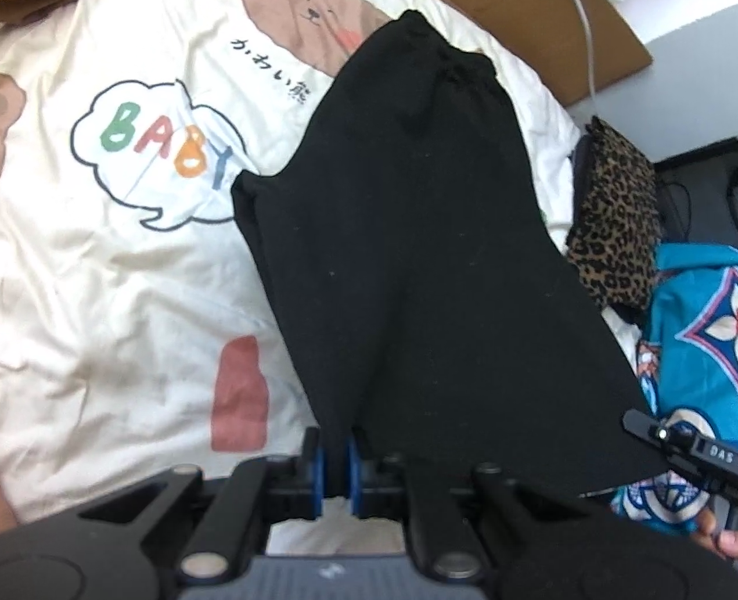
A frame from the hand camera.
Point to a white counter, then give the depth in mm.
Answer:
I can't see the white counter here.
What's the spatial distance between the spot at pixel (65, 75) and the spot at pixel (645, 214)?
Answer:
772 mm
Locate the bear-print bedding and estimate the distance from the camera (mm).
Answer:
(92, 288), 254 mm
